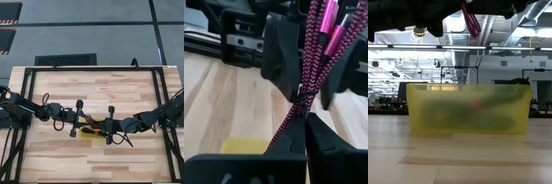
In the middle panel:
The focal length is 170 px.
Estimate the distance between the camera and the narrow waist at (x=303, y=108). Report lengths in cm. Reply in plain English. The distance between the lens and the narrow waist at (x=303, y=108) is 11.0 centimetres.
Compute the norm of the vector from the narrow waist at (x=303, y=108) to pixel (x=296, y=51). Report lengths in cm. Reply in plain English. A string stretched from the narrow waist at (x=303, y=108) to pixel (x=296, y=51) would measure 5.0 centimetres.
Would pixel (x=296, y=51) be more than 20 centimetres from the camera in this shot? No
How far off is pixel (x=311, y=81) from pixel (x=356, y=105)? Report lengths in cm. Reply in plain English. Taking depth into account, pixel (x=356, y=105) and pixel (x=311, y=81) are 54.5 centimetres apart.
Which is nearer to us in this shot, pixel (x=356, y=105) or pixel (x=311, y=81)? Reply in plain English. Looking at pixel (x=356, y=105) and pixel (x=311, y=81), what sits nearer the lens is pixel (x=311, y=81).
Check: pixel (x=261, y=100) nearer than 30 centimetres to camera? No
